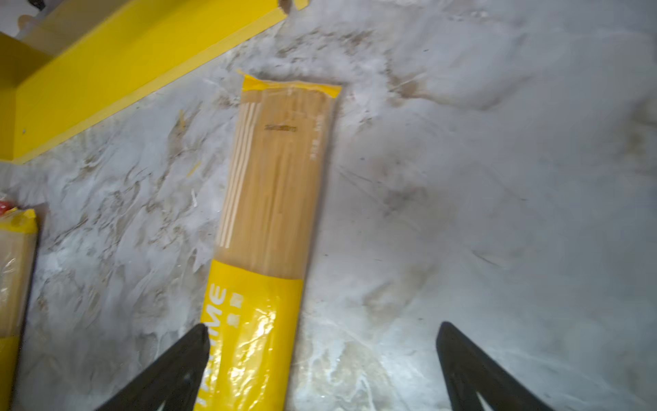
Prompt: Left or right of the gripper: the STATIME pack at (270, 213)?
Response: left

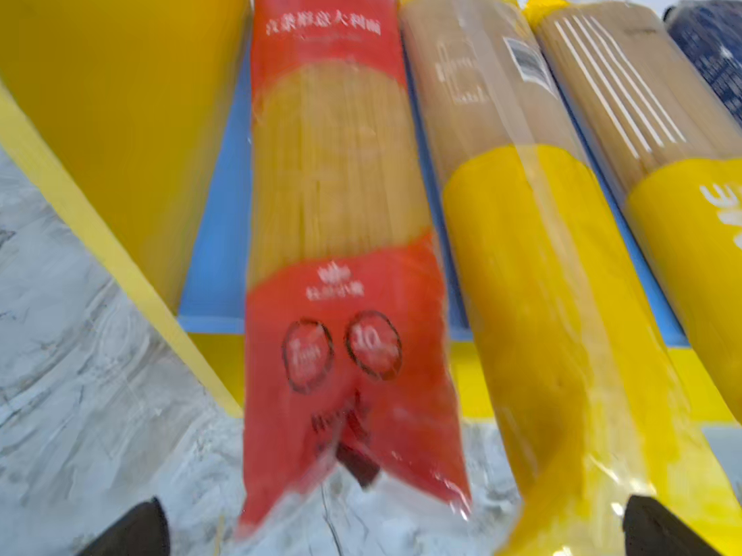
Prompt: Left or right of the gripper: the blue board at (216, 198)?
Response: left

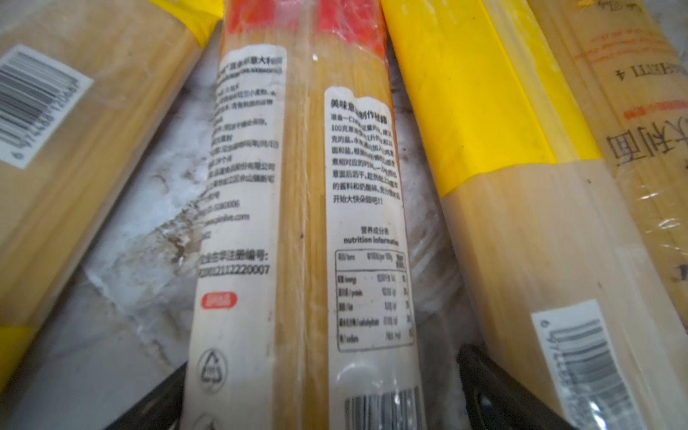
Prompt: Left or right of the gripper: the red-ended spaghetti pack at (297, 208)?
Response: left

